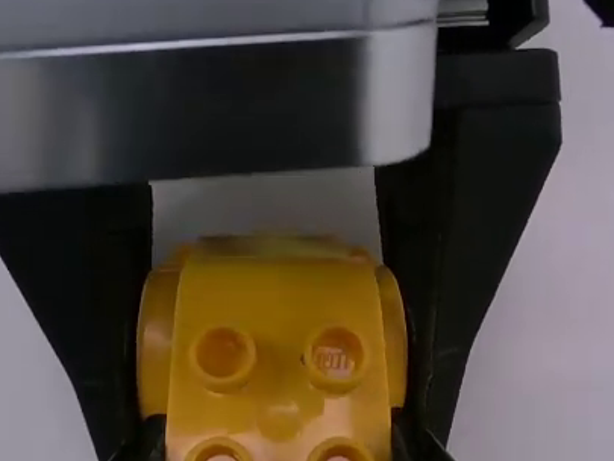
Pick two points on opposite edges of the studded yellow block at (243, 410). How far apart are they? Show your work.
Real span ≈ 4.0 cm
Opposite edges: (143, 410), (391, 410)
Span in the image = 391 − 143 = 248 px
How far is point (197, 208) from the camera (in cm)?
17.3
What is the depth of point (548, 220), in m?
0.171
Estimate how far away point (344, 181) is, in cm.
17.8
